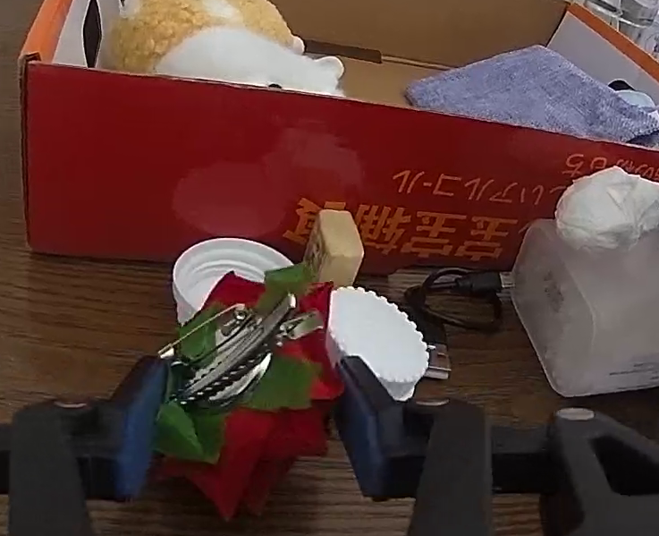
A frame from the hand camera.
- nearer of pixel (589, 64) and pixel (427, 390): Pixel (427, 390)
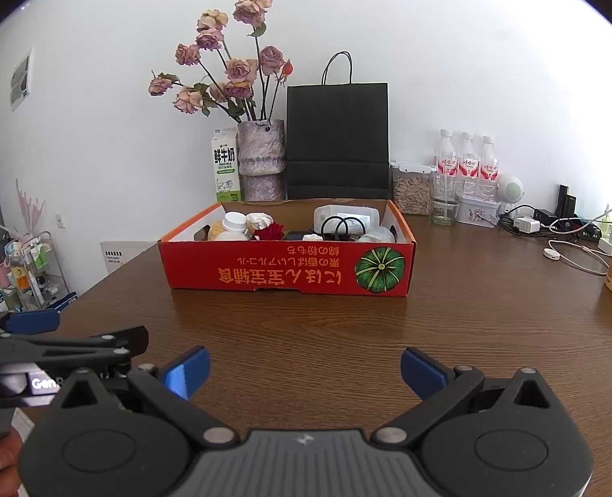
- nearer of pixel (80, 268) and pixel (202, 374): Pixel (202, 374)
